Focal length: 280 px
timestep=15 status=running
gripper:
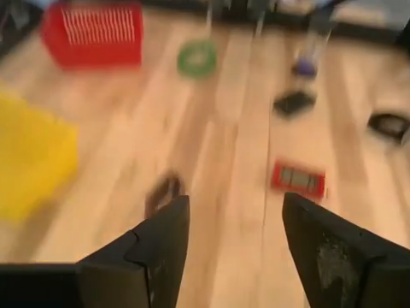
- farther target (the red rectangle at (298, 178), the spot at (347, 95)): The spot at (347, 95).
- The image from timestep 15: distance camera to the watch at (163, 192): 0.324 m.
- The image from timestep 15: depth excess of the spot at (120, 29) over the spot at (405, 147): 0.128 m.
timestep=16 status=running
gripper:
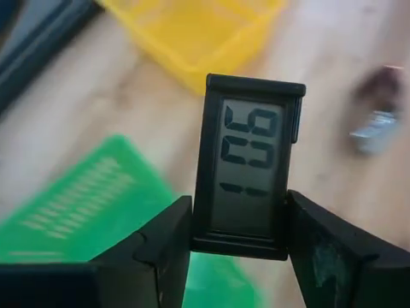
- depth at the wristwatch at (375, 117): 0.244 m.
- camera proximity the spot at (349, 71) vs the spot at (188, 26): The spot at (349, 71).
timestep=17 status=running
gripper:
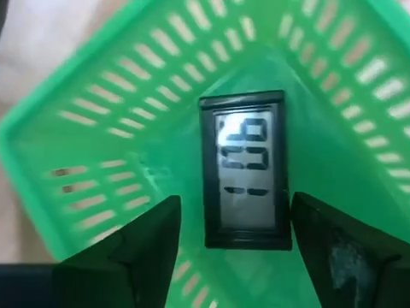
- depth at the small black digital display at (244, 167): 0.097 m.
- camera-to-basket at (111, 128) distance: 0.113 m.
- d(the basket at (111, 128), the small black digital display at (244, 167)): 0.056 m.
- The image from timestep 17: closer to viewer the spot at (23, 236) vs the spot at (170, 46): The spot at (170, 46).
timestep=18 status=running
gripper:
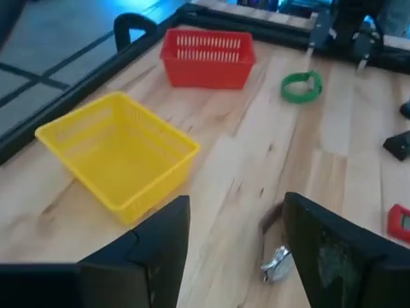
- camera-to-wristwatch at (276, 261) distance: 0.261 m.
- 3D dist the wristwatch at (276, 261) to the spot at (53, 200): 0.251 m.
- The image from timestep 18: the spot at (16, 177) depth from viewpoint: 0.336 m.
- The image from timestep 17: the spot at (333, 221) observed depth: 0.077 m.
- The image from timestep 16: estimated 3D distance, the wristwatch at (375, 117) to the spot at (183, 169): 0.179 m.
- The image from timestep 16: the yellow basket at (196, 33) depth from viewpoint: 0.316 m.
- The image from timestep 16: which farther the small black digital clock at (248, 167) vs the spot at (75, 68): The spot at (75, 68).
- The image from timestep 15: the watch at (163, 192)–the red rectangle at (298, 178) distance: 0.163 m.
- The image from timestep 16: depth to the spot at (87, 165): 0.198 m.
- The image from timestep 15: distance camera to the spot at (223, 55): 0.515 m.
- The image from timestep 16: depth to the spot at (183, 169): 0.251 m.
